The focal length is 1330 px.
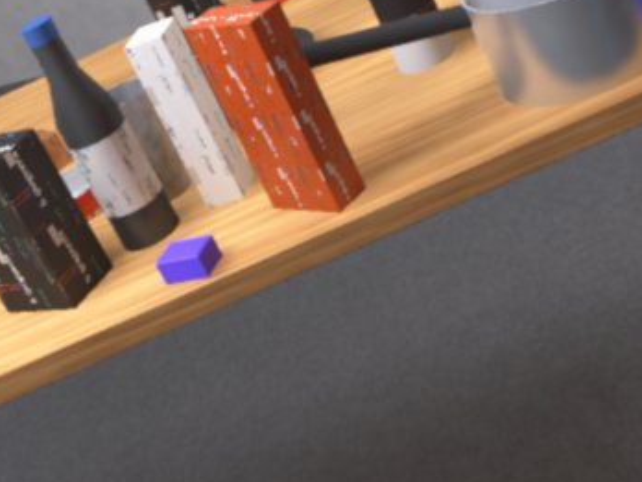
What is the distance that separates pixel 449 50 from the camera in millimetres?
1333

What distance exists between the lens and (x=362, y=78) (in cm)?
138.4

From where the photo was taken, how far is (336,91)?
1.383 metres

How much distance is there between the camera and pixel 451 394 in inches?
86.94

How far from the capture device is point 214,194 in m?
1.255

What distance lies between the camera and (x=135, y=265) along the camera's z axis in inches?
48.37

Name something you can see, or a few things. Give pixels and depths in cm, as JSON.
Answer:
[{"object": "box", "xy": [21, 222], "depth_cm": 115.9}, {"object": "bottle", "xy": [102, 143], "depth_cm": 119.8}]

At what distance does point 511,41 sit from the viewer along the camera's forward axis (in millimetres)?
1125

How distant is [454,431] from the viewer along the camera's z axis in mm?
2122
